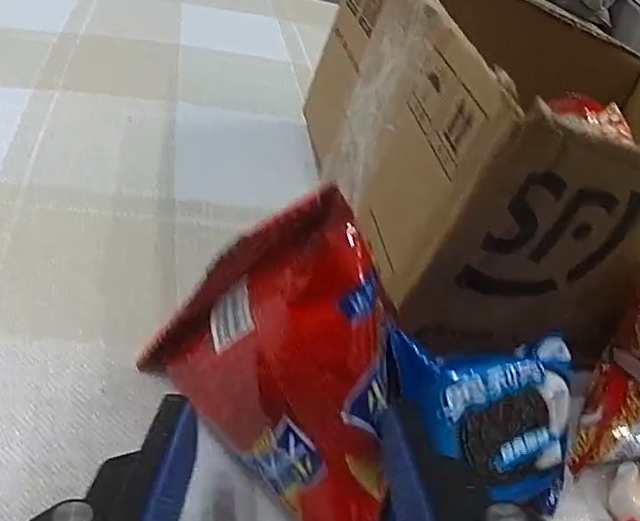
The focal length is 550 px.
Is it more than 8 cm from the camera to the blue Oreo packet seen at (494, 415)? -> Yes.
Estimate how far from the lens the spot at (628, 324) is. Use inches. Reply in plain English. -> Seen from the camera, the spot at (628, 324) lies at a depth of 8.3 in.
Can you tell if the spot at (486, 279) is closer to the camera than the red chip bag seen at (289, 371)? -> No.
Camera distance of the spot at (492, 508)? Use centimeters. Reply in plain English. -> The distance between the lens and the spot at (492, 508) is 7.8 cm.
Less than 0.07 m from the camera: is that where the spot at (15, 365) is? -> No.
